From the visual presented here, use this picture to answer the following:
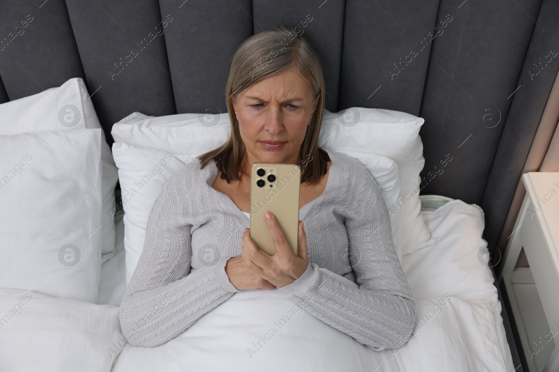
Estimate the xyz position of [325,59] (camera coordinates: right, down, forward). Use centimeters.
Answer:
(13, -36, 121)

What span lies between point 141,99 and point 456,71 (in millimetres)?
942

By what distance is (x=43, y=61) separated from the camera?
4.09 feet

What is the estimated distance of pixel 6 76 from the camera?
1.27 m

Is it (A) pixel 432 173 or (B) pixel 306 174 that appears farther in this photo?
(A) pixel 432 173

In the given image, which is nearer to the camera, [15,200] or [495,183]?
[15,200]

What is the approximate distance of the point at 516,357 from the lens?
1180 millimetres

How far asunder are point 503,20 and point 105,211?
1.25 meters

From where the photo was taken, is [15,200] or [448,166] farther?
[448,166]

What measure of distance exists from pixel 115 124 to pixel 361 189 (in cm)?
74

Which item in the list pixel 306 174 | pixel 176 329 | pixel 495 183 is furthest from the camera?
pixel 495 183

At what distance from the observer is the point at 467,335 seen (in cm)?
109

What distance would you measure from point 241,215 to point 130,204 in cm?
38

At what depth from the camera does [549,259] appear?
3.68 ft

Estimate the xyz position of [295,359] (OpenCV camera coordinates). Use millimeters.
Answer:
(33, 356, 872)

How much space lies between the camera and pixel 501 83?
4.04ft

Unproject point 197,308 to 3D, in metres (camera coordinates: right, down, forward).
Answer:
(-0.18, 0.27, 0.96)

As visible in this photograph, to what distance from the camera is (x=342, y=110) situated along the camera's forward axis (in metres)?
1.31

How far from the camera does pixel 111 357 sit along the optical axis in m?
1.01

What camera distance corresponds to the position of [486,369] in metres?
1.03

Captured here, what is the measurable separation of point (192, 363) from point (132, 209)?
0.52 metres

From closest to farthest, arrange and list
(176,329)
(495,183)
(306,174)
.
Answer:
(176,329)
(306,174)
(495,183)

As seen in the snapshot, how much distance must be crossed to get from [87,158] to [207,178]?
379 millimetres
